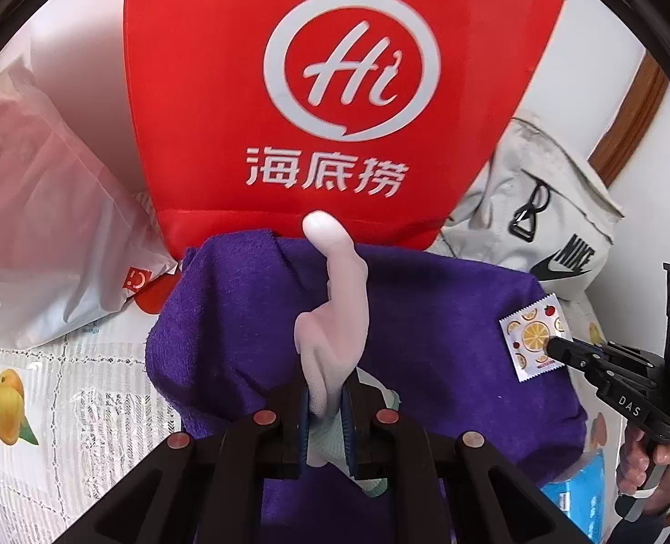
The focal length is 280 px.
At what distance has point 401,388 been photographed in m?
0.182

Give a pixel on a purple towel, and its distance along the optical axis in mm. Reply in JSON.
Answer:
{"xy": [442, 322], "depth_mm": 225}

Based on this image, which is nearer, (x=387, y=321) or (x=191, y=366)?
(x=191, y=366)

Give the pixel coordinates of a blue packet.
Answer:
(588, 481)

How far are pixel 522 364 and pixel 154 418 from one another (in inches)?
11.95

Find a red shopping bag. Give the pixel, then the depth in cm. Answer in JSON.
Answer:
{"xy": [342, 103], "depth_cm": 12.2}

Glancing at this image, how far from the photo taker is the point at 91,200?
0.116m

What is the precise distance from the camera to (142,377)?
0.464ft

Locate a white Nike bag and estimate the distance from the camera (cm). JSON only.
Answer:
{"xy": [551, 212], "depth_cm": 22.2}

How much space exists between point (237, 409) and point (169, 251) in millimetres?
133

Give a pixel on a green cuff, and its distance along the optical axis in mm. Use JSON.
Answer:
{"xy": [329, 439], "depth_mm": 101}

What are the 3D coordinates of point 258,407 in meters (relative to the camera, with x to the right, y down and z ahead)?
(-0.045, 0.080, 0.148)

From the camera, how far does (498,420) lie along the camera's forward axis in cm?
18.3

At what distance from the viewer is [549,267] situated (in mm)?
252

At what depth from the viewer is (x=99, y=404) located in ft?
0.392

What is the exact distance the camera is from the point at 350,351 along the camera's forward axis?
0.105 meters

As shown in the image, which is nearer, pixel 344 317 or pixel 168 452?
pixel 168 452

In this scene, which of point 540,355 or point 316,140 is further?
point 540,355

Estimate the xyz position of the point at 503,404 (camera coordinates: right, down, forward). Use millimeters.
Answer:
(150, 113, 193)

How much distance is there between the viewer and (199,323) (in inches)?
5.62

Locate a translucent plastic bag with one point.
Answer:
[32, 212]

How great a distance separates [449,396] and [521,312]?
120 millimetres

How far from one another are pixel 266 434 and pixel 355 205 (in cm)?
14.9
